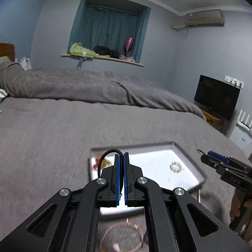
Q1. At what distance from the camera does the pale brooch at pixel (x=176, y=167) appear (inches)? Return JSON.
A1. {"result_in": 13.3}

Q2. At what distance from the camera does point (x=113, y=126) appear (inches)? Return JSON.
A2. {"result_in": 20.1}

Q3. At what distance from the camera does the television at pixel (x=217, y=97) appear (inches)? Return JSON.
A3. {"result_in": 48.9}

Q4. At what distance from the camera does the grey tray at pixel (x=160, y=165) appear (inches)? Return JSON.
A4. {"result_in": 13.5}

Q5. At what distance from the camera does point (x=132, y=96) appear (inches)? Return JSON.
A5. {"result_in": 30.6}

Q6. At what distance from the camera does point (x=64, y=94) appear (inches)? Return JSON.
A6. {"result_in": 26.3}

Q7. How much extra distance from the camera does point (x=190, y=154) have compared with point (x=129, y=189) (inches)? Return JSON.
A7. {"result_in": 13.4}

Q8. Less than 7 inches from the camera: is that where point (x=139, y=142) is? Return JSON.
A8. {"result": false}

